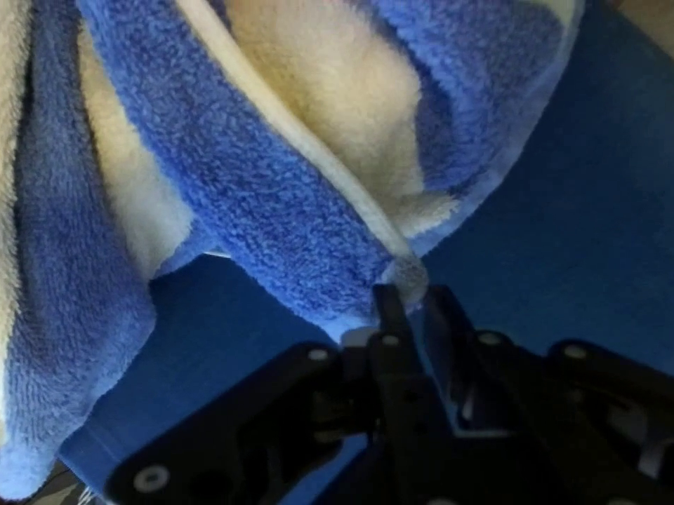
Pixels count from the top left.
Prompt: Where in the image do you see the towel, and how far from the camera (in inches)?
Response: (288, 189), 6.2 inches

Prompt: Depth of pixel (418, 319) from the viewer?
Response: Roughly 9.1 inches

Prompt: How far is pixel (556, 172) from where the picture was taken?
Response: Roughly 8.4 inches

